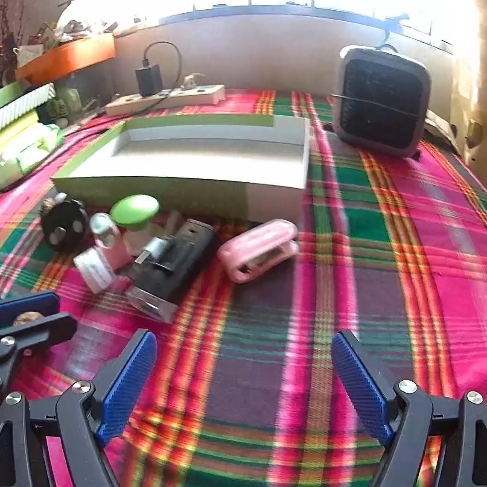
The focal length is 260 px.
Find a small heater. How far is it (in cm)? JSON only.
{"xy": [382, 95], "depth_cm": 21.7}
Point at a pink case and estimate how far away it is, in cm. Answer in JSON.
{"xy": [239, 252], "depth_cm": 14.8}
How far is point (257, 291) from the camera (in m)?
0.155
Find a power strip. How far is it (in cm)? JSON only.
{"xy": [135, 103], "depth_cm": 42.8}
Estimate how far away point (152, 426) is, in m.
0.105
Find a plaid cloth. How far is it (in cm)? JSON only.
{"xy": [244, 435], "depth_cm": 10.3}
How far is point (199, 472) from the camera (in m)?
0.090
